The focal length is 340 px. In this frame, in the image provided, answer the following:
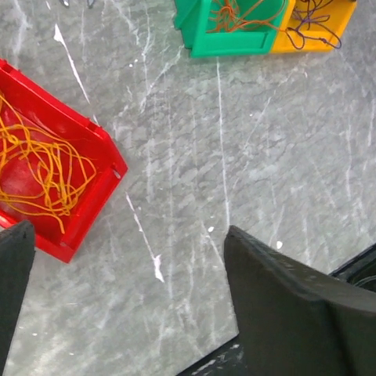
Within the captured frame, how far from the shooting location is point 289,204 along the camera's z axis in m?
0.49

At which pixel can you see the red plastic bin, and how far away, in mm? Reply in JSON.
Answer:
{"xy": [94, 208], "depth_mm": 337}

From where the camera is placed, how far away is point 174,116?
43.2 centimetres

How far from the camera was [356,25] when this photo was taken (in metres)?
0.61

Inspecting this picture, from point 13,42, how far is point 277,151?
36.6 centimetres

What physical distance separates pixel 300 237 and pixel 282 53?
10.75 inches

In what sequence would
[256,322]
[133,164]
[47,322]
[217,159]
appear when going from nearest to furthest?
[256,322]
[47,322]
[133,164]
[217,159]

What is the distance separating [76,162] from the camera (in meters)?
0.36

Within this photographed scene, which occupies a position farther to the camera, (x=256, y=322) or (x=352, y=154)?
(x=352, y=154)

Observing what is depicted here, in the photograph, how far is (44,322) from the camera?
333 millimetres

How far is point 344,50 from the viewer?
0.59m

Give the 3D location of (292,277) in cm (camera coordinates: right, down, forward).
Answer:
(2.7, 2.3, 9.2)

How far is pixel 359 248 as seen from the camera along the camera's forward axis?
54.1 centimetres

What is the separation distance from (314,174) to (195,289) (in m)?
0.25

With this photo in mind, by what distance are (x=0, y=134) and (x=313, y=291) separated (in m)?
0.34

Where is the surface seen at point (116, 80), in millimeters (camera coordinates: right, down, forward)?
(-88, -131, 404)

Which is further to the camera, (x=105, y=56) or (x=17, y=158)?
(x=105, y=56)

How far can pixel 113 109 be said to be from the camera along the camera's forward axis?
0.40 meters
